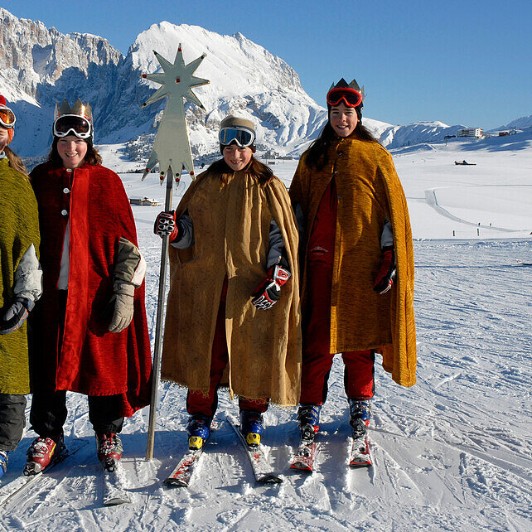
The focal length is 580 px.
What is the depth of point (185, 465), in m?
3.232
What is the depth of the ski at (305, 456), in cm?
330.5
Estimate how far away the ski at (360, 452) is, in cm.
335.5
